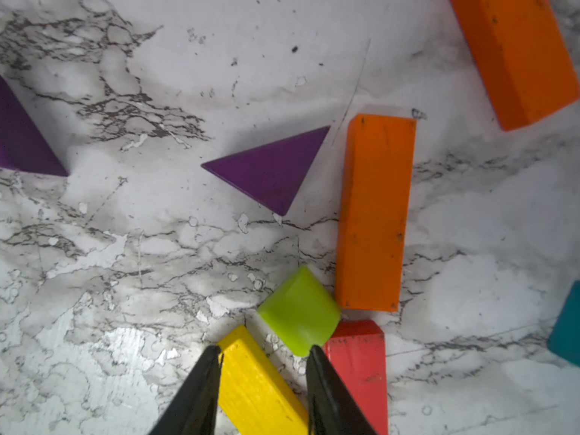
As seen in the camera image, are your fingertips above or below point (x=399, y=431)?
above
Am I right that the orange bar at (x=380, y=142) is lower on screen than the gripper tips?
no
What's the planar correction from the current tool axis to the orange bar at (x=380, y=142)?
right: 0.054 m, then up: 0.065 m
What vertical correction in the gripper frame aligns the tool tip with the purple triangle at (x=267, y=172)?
up: 0.057 m
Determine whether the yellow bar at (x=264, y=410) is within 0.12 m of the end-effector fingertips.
yes
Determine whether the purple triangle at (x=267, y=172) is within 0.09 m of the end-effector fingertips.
yes
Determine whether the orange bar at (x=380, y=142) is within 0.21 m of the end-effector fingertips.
yes
